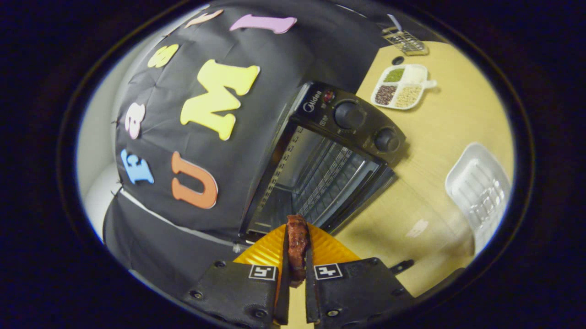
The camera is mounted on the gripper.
* **the white divided dish at (404,87) depth (from camera):** 0.198 meters
* **the surface at (285,96) z distance from camera:** 0.482 meters
* **measured depth of the surface at (336,169):** 0.304 meters
* **the surface at (416,118) camera range:** 0.189 meters
